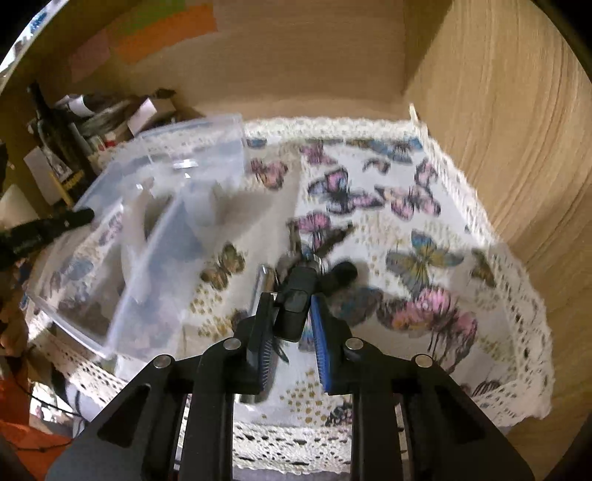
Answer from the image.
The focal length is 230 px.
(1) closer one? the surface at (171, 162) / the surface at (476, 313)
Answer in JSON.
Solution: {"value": "surface at (476, 313)"}
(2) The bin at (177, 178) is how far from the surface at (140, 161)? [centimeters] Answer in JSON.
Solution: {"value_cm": 12.1}
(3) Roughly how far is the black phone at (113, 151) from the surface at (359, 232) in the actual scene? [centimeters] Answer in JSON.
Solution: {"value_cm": null}
